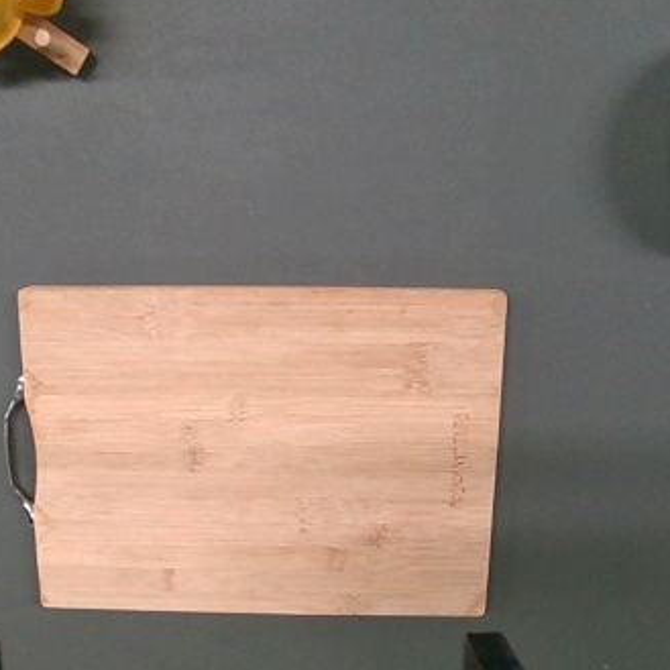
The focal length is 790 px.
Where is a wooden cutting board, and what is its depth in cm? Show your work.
Pixel: (253, 449)
Edge pixels: (35, 451), (495, 451)
Size in the image = 495 - 35 = 460 px
True size: about 32.6 cm
Depth = focal length * true size / size in the image = 790 * 32.6 / 460 = 56.0 cm
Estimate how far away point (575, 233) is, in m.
0.529
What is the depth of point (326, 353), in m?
0.540
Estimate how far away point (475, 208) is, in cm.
52.7
